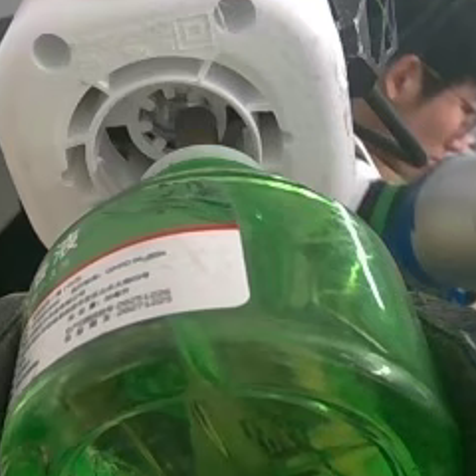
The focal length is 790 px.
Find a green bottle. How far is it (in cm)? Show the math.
Location: (231, 443)
Endpoints: (21, 357), (456, 434)
Span in pixels = sqrt((456 - 21)^2 + (434 - 357)^2) = 442 px
Actual span: about 4.0 cm
Distance = focal length * actual span / span in pixels = 790 * 4.0 / 442 = 7.1 cm
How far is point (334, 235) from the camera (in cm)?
7.8
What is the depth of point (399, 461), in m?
0.070
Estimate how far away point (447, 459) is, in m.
0.070
